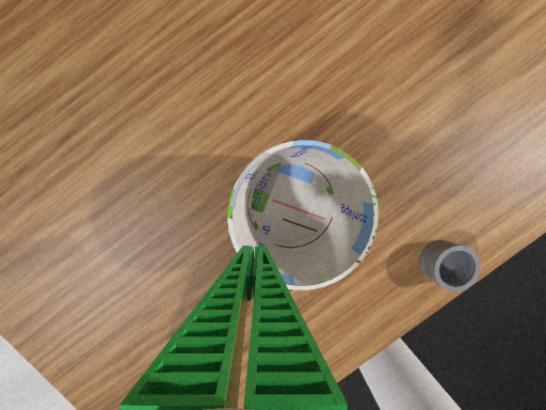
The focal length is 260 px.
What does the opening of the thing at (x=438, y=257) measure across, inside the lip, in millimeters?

~35 mm

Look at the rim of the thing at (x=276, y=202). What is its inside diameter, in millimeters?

~94 mm

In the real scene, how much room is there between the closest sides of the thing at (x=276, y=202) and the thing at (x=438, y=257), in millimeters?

~96 mm

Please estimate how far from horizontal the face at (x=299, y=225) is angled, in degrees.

~0°

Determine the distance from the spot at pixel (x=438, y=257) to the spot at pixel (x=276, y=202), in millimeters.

~157 mm

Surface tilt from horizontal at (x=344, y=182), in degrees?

~83°

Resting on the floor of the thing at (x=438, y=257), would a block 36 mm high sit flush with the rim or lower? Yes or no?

no

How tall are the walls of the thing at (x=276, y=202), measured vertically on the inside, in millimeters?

~74 mm

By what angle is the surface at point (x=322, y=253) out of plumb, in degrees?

~8°

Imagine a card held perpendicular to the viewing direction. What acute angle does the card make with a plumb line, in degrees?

~82°

